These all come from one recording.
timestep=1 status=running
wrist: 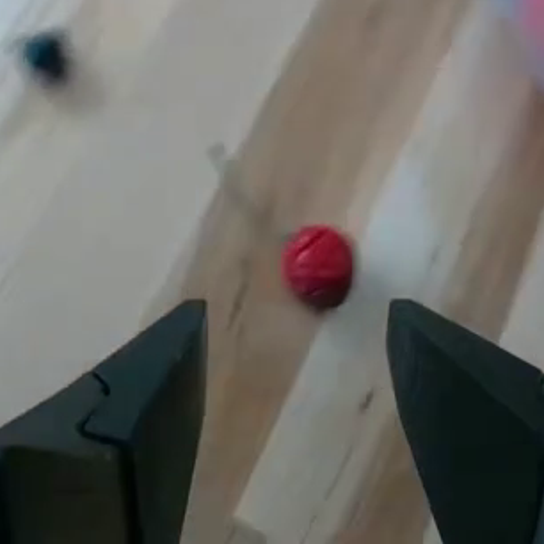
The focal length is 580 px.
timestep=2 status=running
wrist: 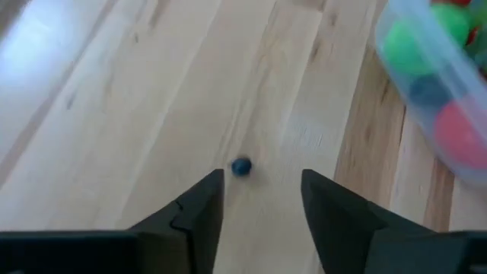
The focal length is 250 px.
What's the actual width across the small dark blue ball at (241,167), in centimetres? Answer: 1.5 centimeters
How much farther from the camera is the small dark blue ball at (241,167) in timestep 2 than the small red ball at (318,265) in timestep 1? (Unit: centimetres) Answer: 2.5 centimeters
